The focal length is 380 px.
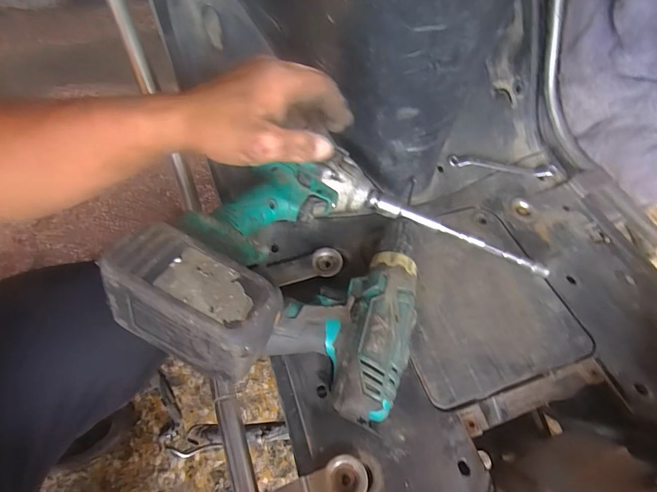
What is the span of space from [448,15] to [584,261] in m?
0.294

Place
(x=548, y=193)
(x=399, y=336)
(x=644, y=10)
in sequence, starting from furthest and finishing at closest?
(x=548, y=193) > (x=644, y=10) > (x=399, y=336)

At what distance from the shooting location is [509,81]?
49.8 centimetres

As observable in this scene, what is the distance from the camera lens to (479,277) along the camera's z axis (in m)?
0.400

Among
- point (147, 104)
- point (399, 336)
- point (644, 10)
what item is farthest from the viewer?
point (644, 10)

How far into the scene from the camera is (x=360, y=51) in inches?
13.05

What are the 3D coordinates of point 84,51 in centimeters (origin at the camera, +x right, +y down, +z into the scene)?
(-60.3, -48.2, 94.8)

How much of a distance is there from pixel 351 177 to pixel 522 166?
26.4cm

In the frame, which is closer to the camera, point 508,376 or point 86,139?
point 86,139

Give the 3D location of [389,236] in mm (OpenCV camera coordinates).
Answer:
(60, -10, 374)

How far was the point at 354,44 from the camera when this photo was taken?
328mm

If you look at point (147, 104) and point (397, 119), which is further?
point (397, 119)

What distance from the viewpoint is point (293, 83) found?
0.913 feet

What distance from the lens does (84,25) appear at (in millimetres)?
926

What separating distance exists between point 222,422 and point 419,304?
0.209 metres

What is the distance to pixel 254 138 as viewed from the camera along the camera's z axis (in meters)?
0.270

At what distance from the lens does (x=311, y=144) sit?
0.947 ft

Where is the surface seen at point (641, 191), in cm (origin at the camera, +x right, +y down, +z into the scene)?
(36.0, -6.3, 44.1)

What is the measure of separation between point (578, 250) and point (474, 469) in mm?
268

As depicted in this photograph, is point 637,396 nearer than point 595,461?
No

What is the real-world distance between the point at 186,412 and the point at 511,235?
1.800ft

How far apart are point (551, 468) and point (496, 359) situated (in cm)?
9.1

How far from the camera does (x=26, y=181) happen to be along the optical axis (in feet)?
0.949
